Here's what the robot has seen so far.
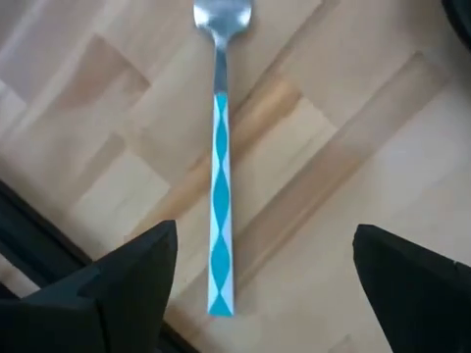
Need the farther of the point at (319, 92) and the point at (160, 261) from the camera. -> point at (319, 92)
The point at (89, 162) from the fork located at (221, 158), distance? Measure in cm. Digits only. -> 7.6
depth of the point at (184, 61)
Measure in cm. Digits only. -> 16.2
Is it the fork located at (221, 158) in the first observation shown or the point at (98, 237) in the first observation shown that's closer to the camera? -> fork located at (221, 158) in the first observation shown
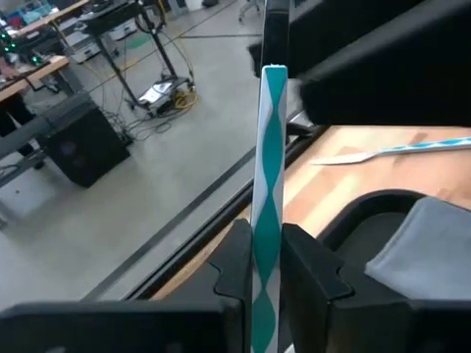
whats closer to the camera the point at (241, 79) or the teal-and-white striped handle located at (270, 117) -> teal-and-white striped handle located at (270, 117)
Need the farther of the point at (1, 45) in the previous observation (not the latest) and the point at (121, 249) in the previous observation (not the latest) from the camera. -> point at (1, 45) in the previous observation (not the latest)
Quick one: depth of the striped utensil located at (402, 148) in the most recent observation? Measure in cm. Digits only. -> 47.2
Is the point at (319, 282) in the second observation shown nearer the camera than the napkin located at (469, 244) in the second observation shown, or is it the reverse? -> point at (319, 282) in the second observation shown
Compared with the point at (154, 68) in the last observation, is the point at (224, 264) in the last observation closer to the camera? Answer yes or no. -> yes
